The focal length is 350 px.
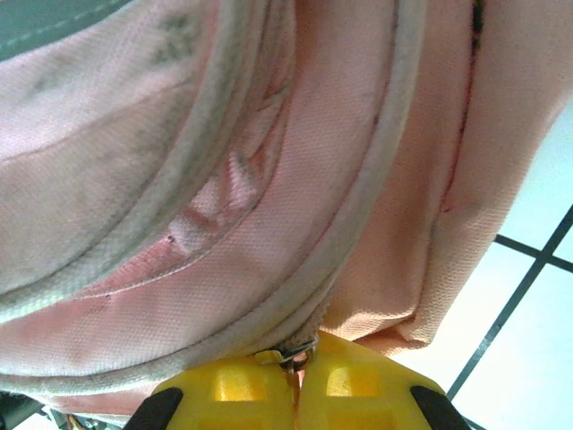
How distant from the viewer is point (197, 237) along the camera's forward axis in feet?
0.258

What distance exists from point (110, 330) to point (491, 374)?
0.571 feet

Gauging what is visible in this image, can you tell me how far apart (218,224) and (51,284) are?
0.043m

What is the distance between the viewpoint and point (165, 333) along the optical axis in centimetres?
7.5

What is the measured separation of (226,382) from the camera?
70 millimetres

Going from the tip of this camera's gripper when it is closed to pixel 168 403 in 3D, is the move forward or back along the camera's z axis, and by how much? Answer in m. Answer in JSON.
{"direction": "back", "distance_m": 0.034}

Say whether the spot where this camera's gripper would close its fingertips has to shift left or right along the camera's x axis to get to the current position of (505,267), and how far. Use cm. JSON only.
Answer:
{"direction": "right", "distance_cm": 9.4}

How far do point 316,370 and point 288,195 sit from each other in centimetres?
3.6

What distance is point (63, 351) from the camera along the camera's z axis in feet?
0.272

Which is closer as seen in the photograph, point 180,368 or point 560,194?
point 180,368

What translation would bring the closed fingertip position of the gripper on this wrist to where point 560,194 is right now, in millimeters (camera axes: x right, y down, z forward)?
(104, -44, 42)

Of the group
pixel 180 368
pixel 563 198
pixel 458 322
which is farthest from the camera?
pixel 458 322

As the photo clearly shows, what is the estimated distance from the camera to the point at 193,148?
7.5cm

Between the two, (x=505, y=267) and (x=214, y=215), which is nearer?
(x=214, y=215)

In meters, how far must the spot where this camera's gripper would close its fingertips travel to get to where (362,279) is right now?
0.026

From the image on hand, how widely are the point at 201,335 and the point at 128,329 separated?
0.061 ft

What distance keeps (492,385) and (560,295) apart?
5.8 centimetres

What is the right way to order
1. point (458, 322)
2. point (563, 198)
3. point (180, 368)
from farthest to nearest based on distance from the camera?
point (458, 322)
point (563, 198)
point (180, 368)

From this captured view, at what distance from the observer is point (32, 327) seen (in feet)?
0.281

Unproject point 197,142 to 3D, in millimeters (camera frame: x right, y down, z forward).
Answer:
(-19, -16, 75)

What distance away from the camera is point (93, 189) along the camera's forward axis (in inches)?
3.25

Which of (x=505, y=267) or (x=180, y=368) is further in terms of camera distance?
(x=505, y=267)

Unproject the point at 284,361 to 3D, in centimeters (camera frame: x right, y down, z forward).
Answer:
(0.0, 3.0, 7.3)

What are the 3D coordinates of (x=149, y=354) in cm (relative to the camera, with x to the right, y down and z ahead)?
(-2.9, 2.9, 7.6)

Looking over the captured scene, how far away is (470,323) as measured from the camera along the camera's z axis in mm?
168

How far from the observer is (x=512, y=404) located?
0.170 meters

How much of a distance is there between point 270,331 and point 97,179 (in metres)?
0.053
